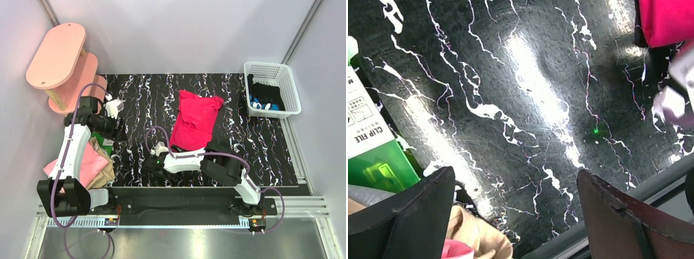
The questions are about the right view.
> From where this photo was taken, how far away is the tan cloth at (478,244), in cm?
Its depth is about 29.8 centimetres.
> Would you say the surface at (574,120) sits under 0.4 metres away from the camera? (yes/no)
Yes.
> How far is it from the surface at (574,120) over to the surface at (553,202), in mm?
Just about 98 millimetres.
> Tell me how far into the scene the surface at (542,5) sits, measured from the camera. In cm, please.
I'd estimate 28.0 centimetres.
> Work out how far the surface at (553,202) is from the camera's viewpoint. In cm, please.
It's about 33.3 centimetres away.
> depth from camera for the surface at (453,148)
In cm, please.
It's about 29.3 centimetres away.
